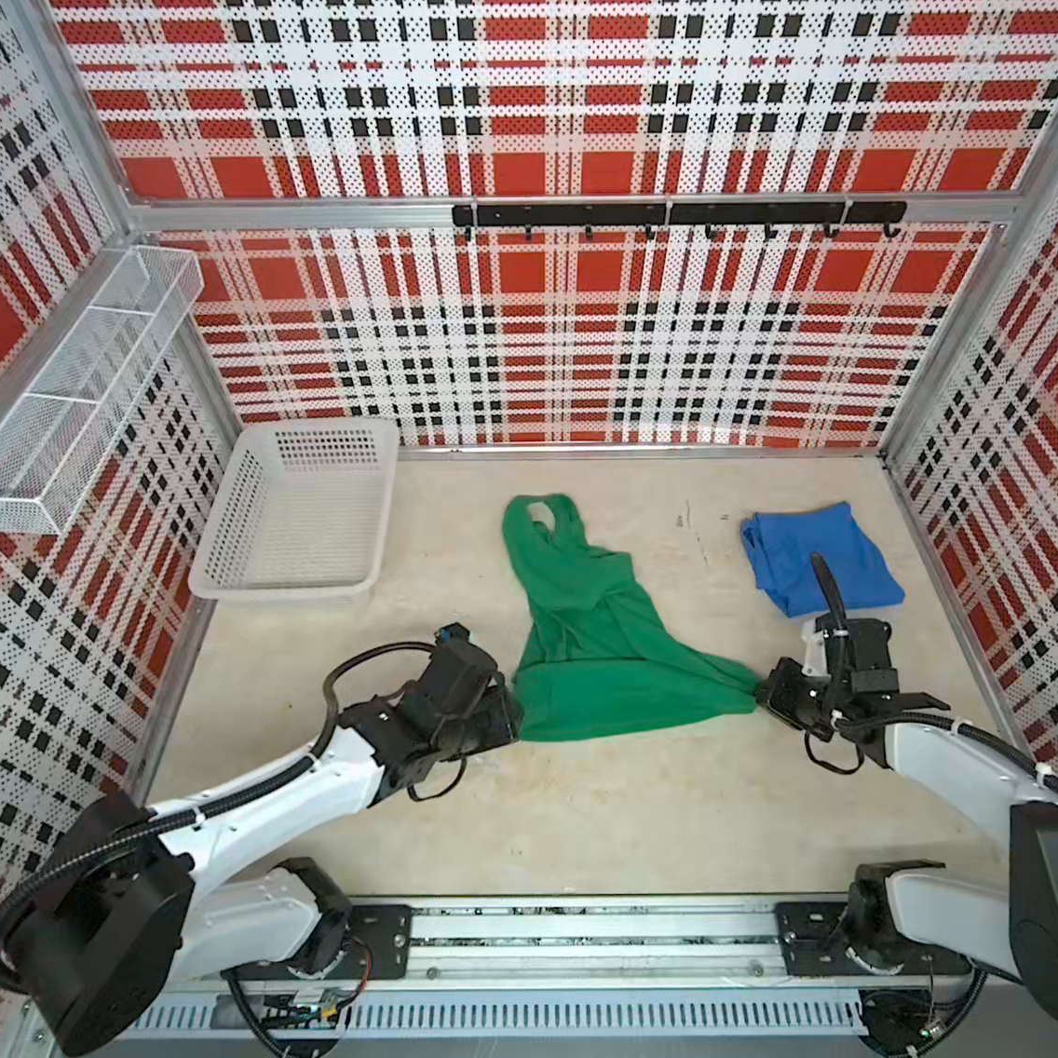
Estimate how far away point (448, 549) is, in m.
1.108
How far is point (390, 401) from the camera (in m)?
1.211
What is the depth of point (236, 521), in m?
1.058
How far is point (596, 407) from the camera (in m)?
1.237
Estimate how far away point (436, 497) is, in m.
1.168
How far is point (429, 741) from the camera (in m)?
0.647
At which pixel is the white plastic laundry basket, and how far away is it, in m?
(300, 510), 1.152 m
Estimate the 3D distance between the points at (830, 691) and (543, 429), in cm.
70.5
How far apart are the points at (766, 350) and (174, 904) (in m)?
1.067
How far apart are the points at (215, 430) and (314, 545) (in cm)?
28.7
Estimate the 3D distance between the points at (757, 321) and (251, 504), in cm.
86.5
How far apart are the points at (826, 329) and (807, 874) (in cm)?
79.5
